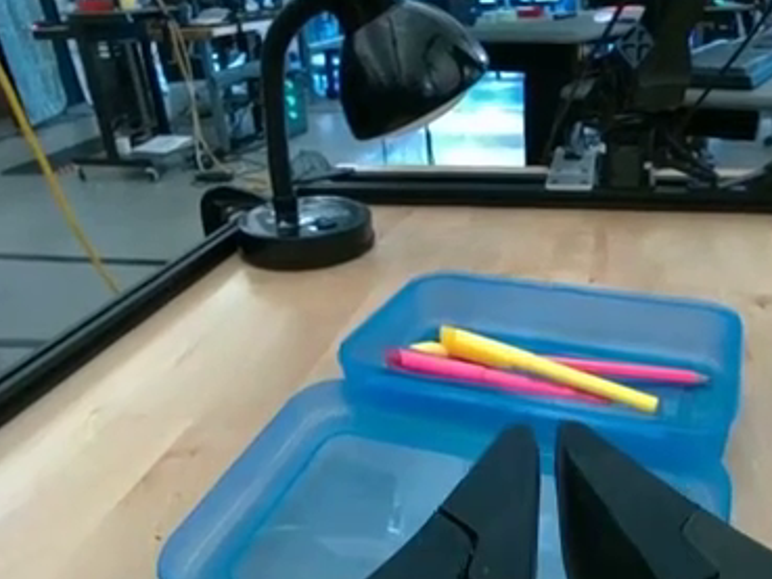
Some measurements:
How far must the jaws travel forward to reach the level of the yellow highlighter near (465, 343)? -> 0.304 meters
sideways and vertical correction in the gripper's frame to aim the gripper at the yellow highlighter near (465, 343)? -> left by 0.017 meters, down by 0.101 meters
